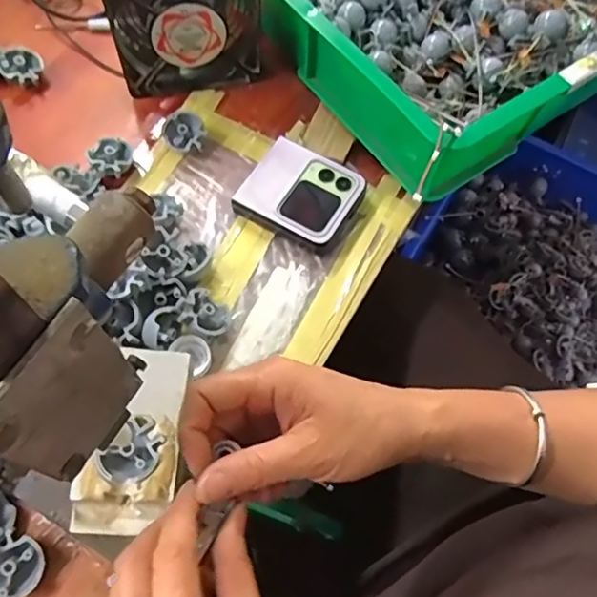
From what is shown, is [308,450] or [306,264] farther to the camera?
[306,264]

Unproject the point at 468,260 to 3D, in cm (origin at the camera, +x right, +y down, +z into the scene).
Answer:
(28.9, -6.4, 96.6)

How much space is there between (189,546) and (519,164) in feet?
3.171

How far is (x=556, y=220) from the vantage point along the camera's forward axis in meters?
1.018

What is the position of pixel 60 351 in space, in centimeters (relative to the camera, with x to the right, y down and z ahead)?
(-7.7, 1.7, 18.5)

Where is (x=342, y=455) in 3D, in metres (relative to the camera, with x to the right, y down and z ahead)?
(0.021, 0.076, 0.274)

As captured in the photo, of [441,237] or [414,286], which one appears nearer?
[414,286]

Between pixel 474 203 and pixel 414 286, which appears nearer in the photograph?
pixel 414 286

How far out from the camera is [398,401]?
0.974ft

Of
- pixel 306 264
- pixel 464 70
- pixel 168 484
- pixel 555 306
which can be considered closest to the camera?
pixel 168 484

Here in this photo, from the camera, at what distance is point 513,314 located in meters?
0.836

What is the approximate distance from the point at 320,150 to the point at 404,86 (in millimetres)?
99

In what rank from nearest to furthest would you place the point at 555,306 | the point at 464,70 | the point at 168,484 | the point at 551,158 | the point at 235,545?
1. the point at 235,545
2. the point at 168,484
3. the point at 464,70
4. the point at 555,306
5. the point at 551,158

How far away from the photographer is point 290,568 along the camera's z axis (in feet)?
1.564

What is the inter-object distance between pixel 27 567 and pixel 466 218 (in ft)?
2.737

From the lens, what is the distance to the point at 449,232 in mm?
1010

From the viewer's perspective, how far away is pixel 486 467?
322mm

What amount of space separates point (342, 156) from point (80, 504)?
0.334m

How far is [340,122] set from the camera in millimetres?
513

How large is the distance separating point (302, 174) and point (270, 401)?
0.242 meters

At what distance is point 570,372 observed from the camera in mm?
801

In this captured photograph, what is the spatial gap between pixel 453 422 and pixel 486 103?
0.321 m

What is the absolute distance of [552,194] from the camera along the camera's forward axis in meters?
1.043
